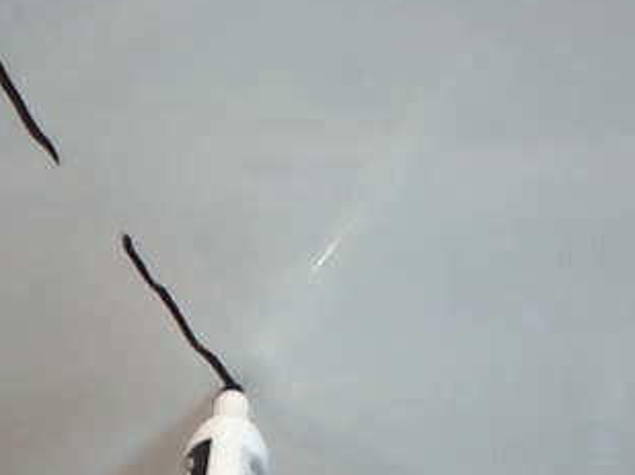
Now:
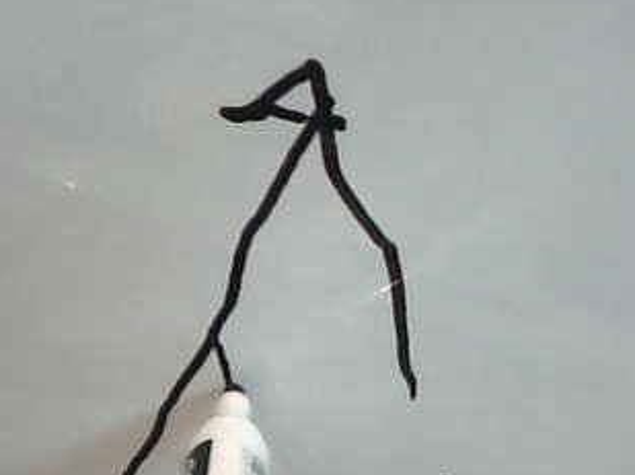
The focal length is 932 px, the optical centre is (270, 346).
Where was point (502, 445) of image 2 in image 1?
[151, 179]
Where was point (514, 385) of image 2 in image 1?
[130, 109]
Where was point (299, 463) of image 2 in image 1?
[4, 278]
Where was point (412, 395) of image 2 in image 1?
[56, 160]
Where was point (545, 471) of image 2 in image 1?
[198, 191]
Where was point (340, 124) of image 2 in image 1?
out of view
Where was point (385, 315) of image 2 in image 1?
out of view
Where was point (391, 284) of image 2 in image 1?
out of view
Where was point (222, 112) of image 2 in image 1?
out of view
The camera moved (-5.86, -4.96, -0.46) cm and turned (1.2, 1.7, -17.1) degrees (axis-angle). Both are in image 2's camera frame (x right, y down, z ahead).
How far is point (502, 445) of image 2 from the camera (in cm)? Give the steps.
In image 1: (151, 179)
Lens distortion: small
Without the rotation = (151, 179) rotated by (-1.2, -1.7, 17.1) degrees = (175, 167)
Shift in x = 175 - 502 = -327 px
Pixels from centre = 175 - 270 = -95 px
Depth = (focal length * move right - pixels from centre * move ahead) / shift = (932 * (-5.86) - (-95) * (-0.46)) / (-327) = (-5461.52 - 43.7) / (-327) = -5505.22 / (-327) = 16.8 cm
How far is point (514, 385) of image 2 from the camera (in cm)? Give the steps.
In image 1: (130, 109)
Lens distortion: small
Without the rotation = (130, 109) rotated by (-1.2, -1.7, 17.1) degrees = (176, 94)
Shift in x = 176 - 514 = -338 px
Pixels from centre = 176 - 270 = -94 px
Depth = (focal length * move right - pixels from centre * move ahead) / shift = (932 * (-5.86) - (-94) * (-0.46)) / (-338) = (-5461.52 - 43.24) / (-338) = -5504.76 / (-338) = 16.3 cm
